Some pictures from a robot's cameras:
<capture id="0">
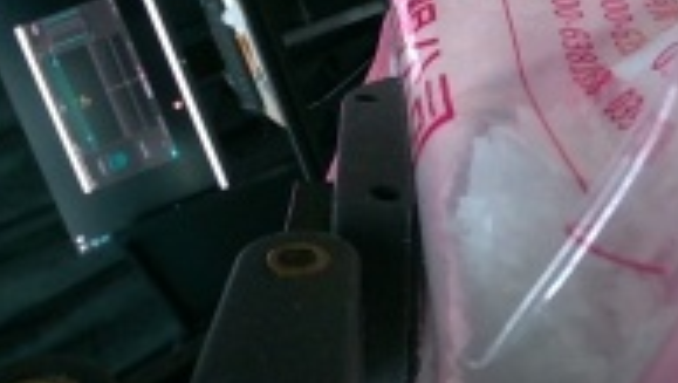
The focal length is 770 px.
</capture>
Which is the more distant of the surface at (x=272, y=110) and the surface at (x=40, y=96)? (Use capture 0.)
the surface at (x=40, y=96)
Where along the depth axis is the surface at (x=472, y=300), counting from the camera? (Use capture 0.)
0.08 m
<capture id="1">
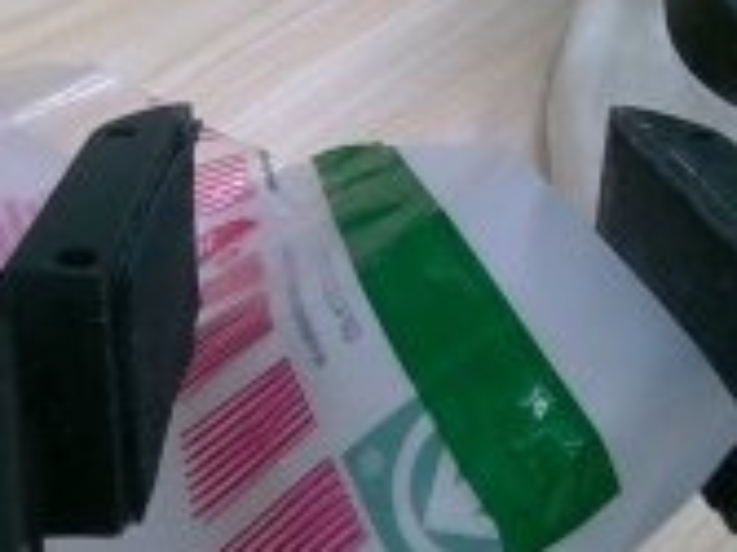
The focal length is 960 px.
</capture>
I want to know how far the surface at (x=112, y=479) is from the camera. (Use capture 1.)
0.08 m
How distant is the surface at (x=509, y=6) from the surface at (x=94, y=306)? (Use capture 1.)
0.18 m
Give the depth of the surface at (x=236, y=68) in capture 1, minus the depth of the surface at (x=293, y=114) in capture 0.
-1.17 m
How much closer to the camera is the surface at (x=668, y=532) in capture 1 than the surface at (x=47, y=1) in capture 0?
1.60 m
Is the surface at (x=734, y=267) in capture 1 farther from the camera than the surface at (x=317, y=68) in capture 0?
no
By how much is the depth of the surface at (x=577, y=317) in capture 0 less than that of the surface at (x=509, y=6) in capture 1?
0.17 m
